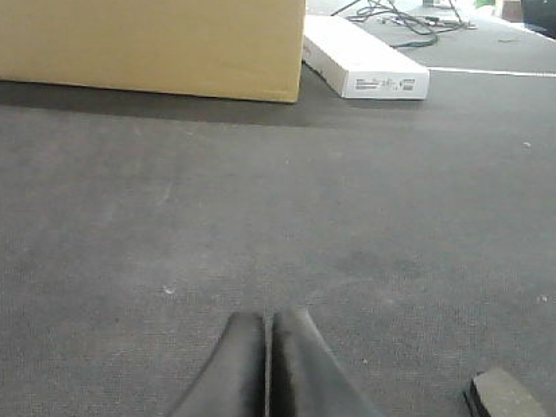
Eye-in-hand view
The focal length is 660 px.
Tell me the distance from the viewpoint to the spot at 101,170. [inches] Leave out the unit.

27.1

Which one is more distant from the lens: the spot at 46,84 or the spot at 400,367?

spot at 46,84

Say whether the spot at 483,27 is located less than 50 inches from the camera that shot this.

No

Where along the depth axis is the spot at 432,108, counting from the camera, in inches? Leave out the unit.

40.5

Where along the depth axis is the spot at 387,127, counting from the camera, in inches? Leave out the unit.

35.9

